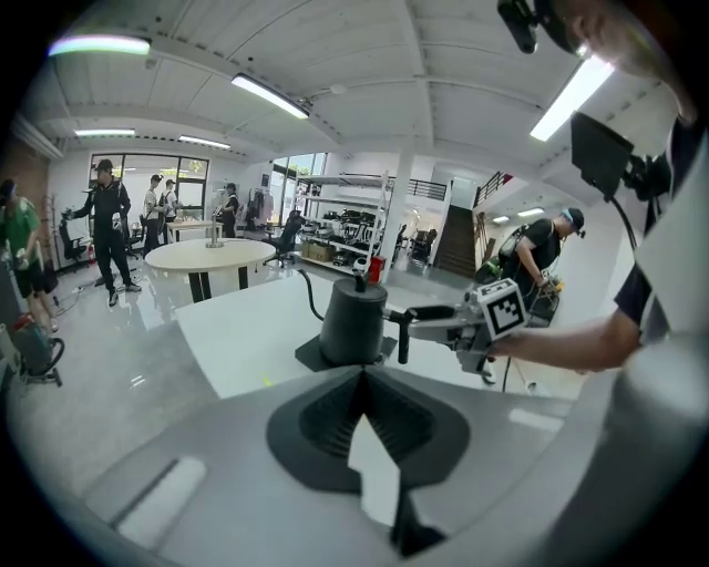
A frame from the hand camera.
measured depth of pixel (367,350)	30 centimeters
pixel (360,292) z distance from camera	29 centimeters
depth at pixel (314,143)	318 centimeters
